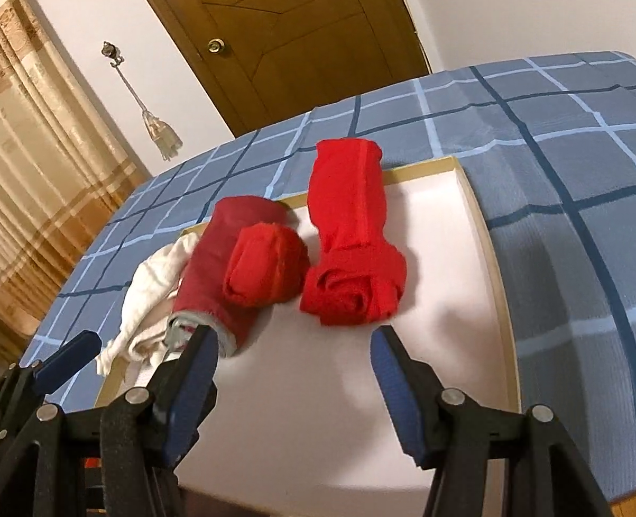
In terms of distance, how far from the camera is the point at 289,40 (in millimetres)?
917

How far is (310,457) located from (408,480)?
0.166 feet

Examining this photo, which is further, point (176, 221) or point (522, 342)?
point (176, 221)

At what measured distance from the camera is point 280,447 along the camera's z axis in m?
0.151

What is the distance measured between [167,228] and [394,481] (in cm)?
39.1

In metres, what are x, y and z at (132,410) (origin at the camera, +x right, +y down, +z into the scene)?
(-0.045, 0.038, 0.065)

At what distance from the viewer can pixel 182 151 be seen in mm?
1153

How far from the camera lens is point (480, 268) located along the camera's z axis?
0.573ft

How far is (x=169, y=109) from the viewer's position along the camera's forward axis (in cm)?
103.8

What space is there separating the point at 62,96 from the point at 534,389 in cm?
136.5

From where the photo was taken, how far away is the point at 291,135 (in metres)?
0.436

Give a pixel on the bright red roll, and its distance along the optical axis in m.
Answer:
(350, 233), 0.184 m

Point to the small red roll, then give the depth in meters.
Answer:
(265, 272), 0.194 meters

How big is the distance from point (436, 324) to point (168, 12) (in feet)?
3.930

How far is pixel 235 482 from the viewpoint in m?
0.143

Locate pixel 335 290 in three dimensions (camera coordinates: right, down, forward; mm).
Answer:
(9, 16, 169)

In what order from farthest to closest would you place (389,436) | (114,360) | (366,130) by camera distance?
(366,130) → (114,360) → (389,436)

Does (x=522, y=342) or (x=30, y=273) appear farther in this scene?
(x=30, y=273)

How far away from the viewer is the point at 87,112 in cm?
88.5
